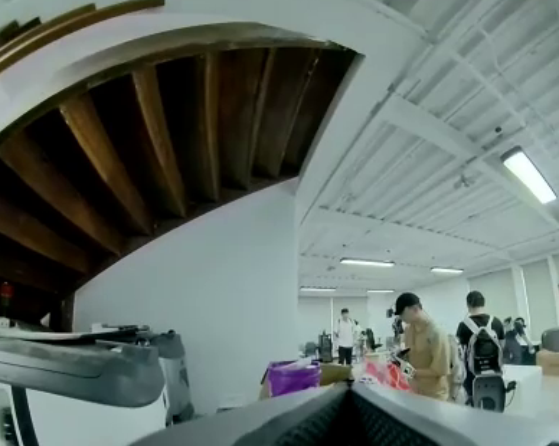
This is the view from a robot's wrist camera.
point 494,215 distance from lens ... 205.2 centimetres
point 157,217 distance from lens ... 163.1 centimetres
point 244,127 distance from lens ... 130.2 centimetres
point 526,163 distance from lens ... 95.7 centimetres
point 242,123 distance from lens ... 127.3 centimetres
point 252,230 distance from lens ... 179.2 centimetres
